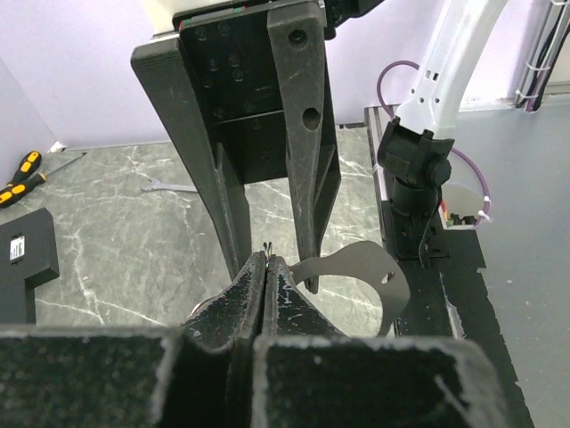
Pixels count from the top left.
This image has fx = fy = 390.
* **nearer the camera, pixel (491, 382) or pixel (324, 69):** pixel (491, 382)
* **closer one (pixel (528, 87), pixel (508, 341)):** pixel (508, 341)
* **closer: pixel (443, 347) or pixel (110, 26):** pixel (443, 347)
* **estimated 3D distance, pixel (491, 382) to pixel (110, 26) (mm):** 833
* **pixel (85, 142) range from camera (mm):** 899
